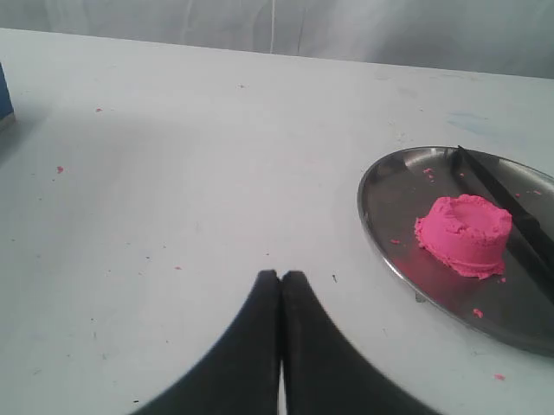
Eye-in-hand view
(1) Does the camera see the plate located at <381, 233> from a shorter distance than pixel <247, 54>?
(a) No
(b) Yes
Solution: b
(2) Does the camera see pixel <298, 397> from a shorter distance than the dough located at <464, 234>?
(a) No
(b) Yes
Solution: b
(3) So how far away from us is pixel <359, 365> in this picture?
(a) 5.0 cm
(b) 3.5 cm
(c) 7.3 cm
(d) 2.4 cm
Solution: c
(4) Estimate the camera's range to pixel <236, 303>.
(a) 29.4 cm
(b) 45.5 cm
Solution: a
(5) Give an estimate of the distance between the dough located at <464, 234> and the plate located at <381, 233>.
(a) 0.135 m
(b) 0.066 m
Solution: b
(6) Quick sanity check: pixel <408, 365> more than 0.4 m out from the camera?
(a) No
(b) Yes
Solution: a
